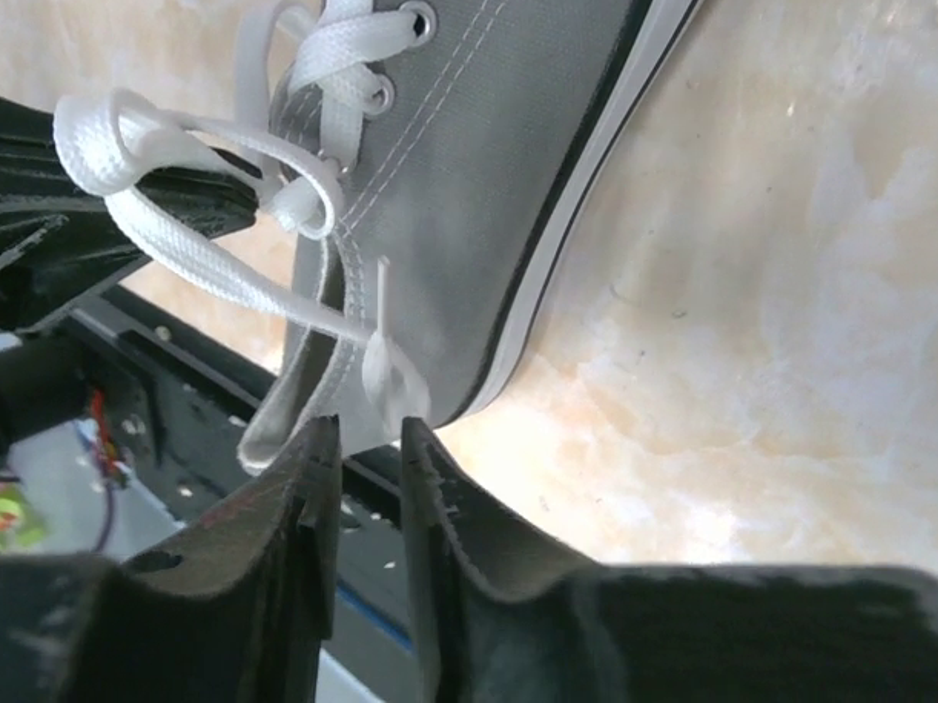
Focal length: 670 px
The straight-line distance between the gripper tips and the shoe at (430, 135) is 6.7 centimeters.
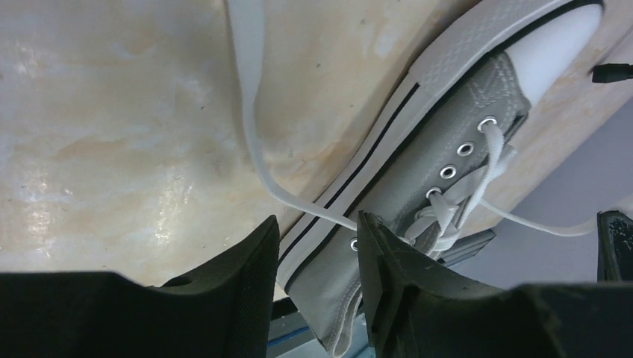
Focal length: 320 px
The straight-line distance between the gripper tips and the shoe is 6.5 centimeters.
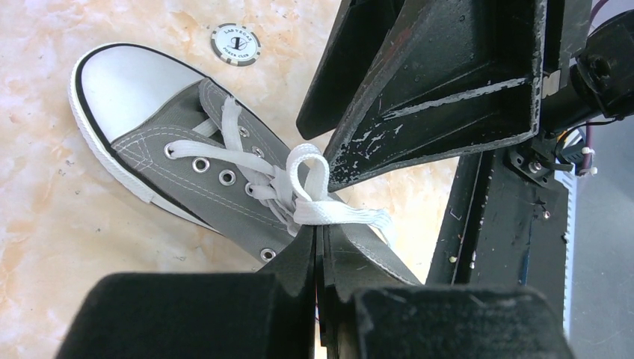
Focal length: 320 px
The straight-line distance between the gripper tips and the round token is 18.4 centimeters.
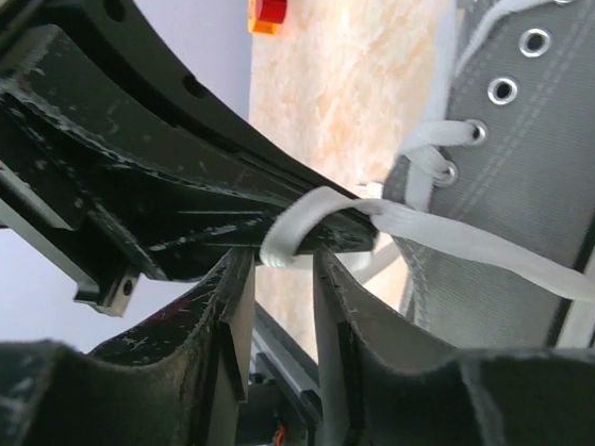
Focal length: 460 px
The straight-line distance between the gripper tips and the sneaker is 11.0 centimeters.
